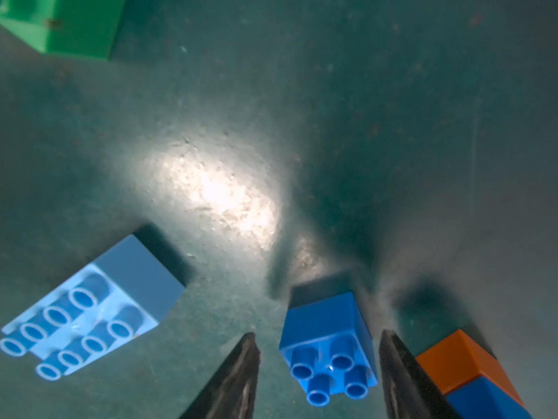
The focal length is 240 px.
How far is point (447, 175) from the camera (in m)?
0.086
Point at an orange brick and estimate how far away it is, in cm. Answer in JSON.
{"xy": [456, 361], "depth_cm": 10.4}
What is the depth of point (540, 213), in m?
0.089
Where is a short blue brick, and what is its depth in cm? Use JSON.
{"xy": [324, 347], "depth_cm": 9.4}
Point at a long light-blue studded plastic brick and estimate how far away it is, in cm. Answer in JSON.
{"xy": [113, 301], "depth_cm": 9.3}
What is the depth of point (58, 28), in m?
0.062
